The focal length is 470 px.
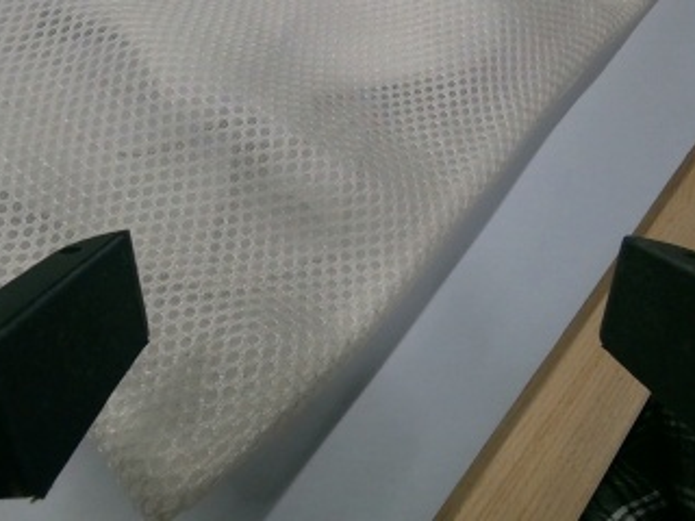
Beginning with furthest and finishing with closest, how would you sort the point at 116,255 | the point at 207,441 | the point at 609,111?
1. the point at 609,111
2. the point at 207,441
3. the point at 116,255

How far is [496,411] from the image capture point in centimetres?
14.2

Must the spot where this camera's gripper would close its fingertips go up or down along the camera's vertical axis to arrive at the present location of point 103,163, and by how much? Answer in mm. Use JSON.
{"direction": "up", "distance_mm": 33}

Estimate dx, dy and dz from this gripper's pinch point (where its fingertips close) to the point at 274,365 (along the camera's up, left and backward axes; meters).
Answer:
(-0.026, 0.028, -0.015)

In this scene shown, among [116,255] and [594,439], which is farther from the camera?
[594,439]

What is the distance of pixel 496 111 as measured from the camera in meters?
0.17

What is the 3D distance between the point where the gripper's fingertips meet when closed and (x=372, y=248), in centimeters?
3.6

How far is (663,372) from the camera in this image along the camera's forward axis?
0.08 meters

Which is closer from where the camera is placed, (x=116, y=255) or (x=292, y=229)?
(x=116, y=255)

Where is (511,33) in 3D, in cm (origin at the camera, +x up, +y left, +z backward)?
(9.1, -6.6, -18.9)

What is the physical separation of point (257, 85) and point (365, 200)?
0.190ft

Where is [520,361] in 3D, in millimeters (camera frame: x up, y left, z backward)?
(-32, -55, -150)

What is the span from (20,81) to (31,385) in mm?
137

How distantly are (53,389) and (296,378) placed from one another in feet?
0.22

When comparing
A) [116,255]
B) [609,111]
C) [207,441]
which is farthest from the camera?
[609,111]

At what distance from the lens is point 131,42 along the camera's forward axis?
16.1cm

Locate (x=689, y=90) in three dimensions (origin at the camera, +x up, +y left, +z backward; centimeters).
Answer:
(7.4, -14.8, -20.5)

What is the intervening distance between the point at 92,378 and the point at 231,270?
7.0 centimetres

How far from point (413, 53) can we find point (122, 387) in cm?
15.6

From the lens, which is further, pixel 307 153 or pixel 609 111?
pixel 609 111

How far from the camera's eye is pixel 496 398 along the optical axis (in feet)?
0.47

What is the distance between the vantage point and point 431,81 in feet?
0.59

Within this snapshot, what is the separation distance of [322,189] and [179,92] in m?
0.06

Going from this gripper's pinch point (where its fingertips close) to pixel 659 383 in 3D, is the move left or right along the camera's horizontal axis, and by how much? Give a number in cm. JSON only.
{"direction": "right", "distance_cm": 4.6}

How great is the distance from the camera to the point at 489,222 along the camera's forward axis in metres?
0.17

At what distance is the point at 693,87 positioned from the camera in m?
0.20

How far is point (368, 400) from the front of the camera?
14.2 centimetres
